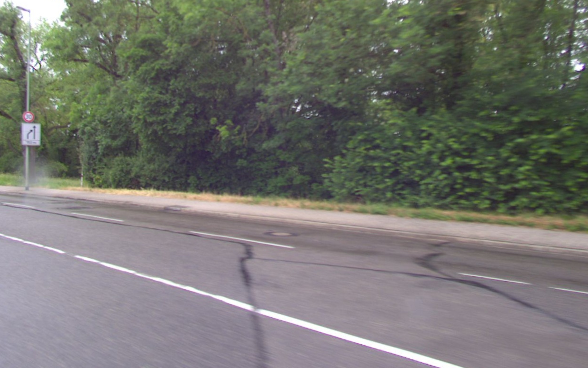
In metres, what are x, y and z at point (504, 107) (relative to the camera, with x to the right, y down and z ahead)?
(5.41, -1.94, 12.63)

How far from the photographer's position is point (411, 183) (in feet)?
48.9

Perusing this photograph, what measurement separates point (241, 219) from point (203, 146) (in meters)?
10.8

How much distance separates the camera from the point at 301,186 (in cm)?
2189

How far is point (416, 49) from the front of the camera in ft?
39.7

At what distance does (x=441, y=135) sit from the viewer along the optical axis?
1331 centimetres

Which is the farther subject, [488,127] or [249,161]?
[249,161]

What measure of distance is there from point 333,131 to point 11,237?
43.1 ft

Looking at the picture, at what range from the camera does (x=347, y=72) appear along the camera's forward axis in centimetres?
1647

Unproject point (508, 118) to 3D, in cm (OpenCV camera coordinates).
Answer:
(539, -162, 1240)

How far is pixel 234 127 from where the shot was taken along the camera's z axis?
2406 cm

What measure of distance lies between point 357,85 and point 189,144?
9461 mm

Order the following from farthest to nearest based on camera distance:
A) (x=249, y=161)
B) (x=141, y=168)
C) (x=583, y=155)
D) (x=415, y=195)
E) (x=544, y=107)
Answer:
(x=141, y=168)
(x=249, y=161)
(x=415, y=195)
(x=544, y=107)
(x=583, y=155)

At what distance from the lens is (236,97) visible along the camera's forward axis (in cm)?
2436

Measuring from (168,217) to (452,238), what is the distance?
8.29m

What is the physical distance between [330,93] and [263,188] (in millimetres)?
8022

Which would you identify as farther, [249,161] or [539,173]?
[249,161]

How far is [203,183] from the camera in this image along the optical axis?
24.6 m

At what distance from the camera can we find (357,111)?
1680cm

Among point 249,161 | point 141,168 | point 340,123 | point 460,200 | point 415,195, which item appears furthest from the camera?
point 141,168

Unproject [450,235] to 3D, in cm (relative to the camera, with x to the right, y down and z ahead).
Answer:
(331, 104, 1049)

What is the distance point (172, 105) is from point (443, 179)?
13.2 m

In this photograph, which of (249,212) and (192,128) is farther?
(192,128)
